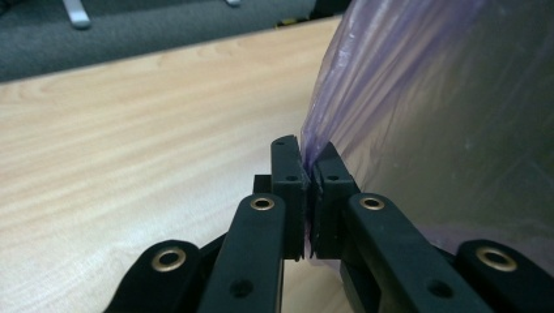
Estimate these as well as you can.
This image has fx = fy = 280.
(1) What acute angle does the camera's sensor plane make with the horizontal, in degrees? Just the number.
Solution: 38
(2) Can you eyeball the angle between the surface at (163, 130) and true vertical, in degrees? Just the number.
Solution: 90
